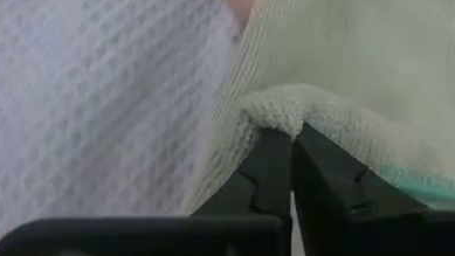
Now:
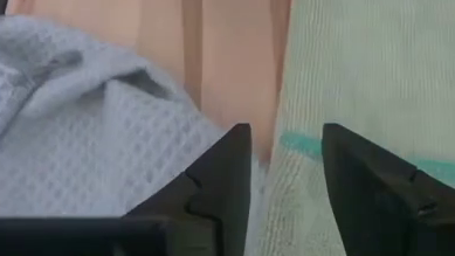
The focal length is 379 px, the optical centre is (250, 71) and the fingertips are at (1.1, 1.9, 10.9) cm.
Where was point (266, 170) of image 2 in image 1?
[239, 30]
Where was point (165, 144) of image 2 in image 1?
out of view
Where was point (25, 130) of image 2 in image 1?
out of view
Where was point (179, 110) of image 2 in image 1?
out of view
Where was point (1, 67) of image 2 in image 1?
out of view
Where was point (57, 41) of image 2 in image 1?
out of view
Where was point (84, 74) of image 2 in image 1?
out of view
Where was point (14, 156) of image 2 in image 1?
out of view
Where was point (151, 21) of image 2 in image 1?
out of view
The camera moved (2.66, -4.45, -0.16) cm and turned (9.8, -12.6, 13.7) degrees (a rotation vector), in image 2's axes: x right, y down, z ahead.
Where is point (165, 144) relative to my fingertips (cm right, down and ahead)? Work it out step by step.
In image 1: out of view, so can't triangulate
Estimated depth ≈ 18.8 cm
Right of the camera = (x − centre x) × depth / focal length = (165 − 250) × 18.8 / 379 = -4.2 cm
Down from the camera = (y − centre y) × depth / focal length = (144 − 71) × 18.8 / 379 = 3.6 cm
From the fingertips = (right, down, depth) − fingertips = (-4.2, 3.6, 18.8) − (1.1, 1.9, 10.9) = (-5.3, 1.7, 7.9) cm
Between the fingers? no
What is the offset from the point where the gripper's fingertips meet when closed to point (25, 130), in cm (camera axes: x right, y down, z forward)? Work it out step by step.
In image 1: out of view, so can't triangulate
Estimated depth ≈ 20.8 cm
Right of the camera ≈ -12.5 cm
Down from the camera ≈ 3.3 cm
From the fingertips = (right, down, depth) − fingertips = (-12.5, 3.3, 20.8) − (1.1, 1.9, 10.9) = (-13.6, 1.4, 9.9) cm
Between the fingers? no
